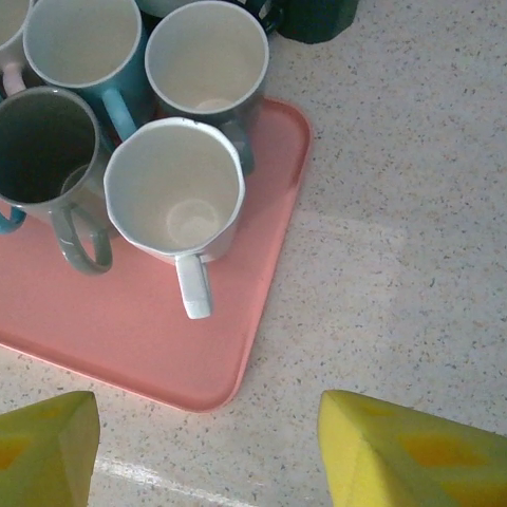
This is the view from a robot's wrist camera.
If the gripper moves 0.5m in the direction it points, is it still short of the dark green mug located at <318, 19>, or not?
No.

In this wrist-cam shot, is the dark green mug located at <318, 19> on the left or the right side of the fingers?
The answer is right.

Which one, up or down in the camera frame, makes the tool point straight at the dark green mug located at <318, 19>?
That's a move up.

